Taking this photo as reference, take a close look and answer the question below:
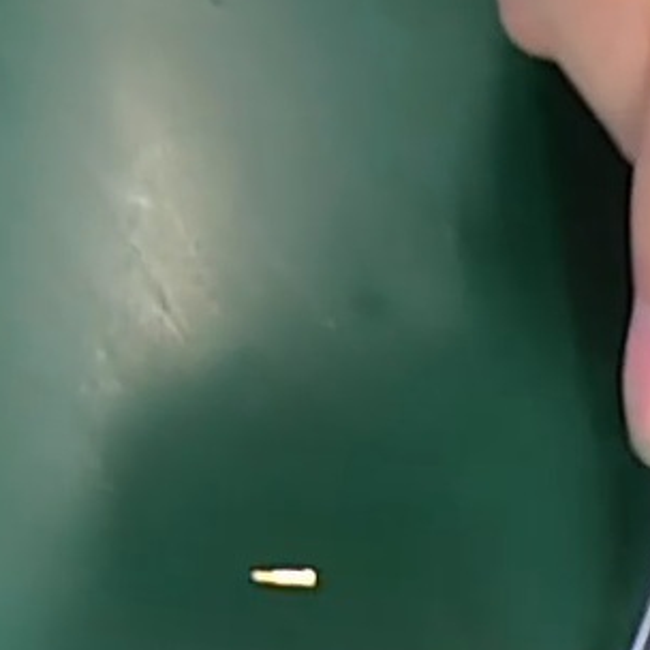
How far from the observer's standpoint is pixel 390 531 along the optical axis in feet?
0.78

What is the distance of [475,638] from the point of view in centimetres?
22.4

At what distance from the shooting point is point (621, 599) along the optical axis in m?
0.14

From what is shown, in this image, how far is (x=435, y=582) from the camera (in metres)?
0.23
